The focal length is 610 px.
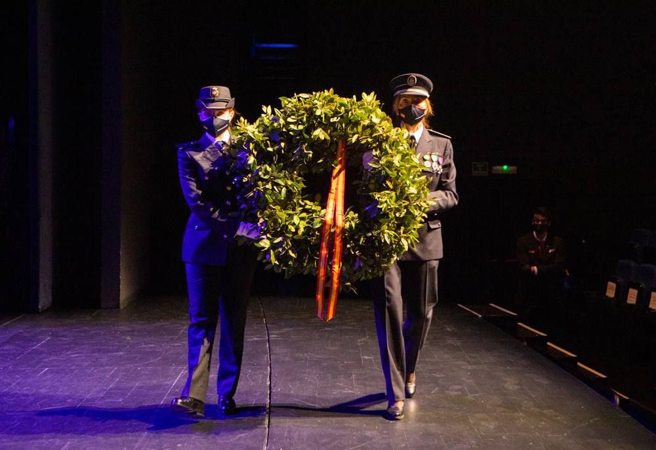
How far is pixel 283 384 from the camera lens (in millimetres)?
3436

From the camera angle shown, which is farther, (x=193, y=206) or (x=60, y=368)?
(x=60, y=368)

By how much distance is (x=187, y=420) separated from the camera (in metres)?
2.86

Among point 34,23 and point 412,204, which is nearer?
point 412,204

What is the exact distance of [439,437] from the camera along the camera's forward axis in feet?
8.83

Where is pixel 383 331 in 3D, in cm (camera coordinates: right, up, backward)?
(27, -51, -291)

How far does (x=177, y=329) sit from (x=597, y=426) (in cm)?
318

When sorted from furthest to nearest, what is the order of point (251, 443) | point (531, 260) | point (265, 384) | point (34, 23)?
point (531, 260)
point (34, 23)
point (265, 384)
point (251, 443)

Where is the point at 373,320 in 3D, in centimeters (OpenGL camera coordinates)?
(39, -82, -521)

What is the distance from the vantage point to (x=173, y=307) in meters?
5.76

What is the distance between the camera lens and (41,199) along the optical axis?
541 cm

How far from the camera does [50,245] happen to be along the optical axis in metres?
5.61

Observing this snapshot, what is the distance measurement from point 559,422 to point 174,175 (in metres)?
5.47

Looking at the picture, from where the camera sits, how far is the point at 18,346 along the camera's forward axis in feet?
13.9

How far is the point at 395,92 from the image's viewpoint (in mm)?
3125

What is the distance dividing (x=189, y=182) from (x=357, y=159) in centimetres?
79

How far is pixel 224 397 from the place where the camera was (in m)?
2.93

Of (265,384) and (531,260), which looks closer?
(265,384)

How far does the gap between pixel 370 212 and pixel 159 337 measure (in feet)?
8.53

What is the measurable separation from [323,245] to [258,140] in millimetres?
528

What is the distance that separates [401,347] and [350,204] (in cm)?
76

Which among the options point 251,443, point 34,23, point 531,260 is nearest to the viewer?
point 251,443

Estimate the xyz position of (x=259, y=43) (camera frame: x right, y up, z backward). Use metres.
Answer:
(-0.82, 2.16, -7.20)
